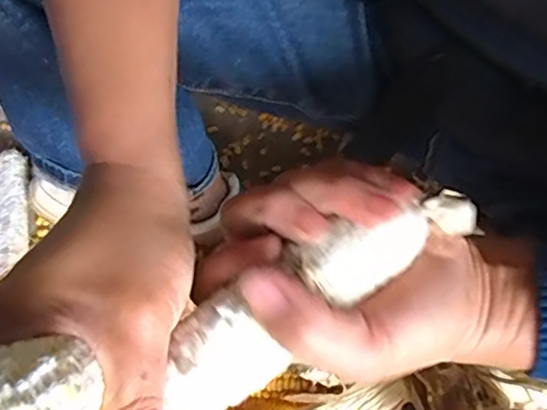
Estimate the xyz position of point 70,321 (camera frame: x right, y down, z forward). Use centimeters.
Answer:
(-6.6, 3.8, 18.4)

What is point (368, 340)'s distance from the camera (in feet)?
0.658

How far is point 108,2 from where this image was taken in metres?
0.229

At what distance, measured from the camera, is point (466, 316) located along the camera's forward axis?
0.224 metres

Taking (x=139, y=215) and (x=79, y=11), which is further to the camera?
(x=79, y=11)

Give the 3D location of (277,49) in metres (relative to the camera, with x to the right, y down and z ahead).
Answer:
(0.001, -0.106, 0.394)

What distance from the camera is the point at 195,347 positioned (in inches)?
7.87

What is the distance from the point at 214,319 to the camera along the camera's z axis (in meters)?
0.203

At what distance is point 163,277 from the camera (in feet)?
0.634

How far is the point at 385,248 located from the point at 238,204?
5.7 centimetres

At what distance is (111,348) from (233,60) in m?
0.248

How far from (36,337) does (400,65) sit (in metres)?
0.288

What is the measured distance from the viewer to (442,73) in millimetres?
352

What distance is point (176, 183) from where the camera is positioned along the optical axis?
8.74 inches

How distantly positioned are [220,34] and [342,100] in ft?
0.363

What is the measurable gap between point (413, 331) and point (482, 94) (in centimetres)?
18.7

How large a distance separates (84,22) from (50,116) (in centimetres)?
24.4

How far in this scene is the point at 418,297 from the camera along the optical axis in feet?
0.717

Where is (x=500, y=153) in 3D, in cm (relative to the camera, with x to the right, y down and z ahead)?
(13.2, -3.1, 35.8)
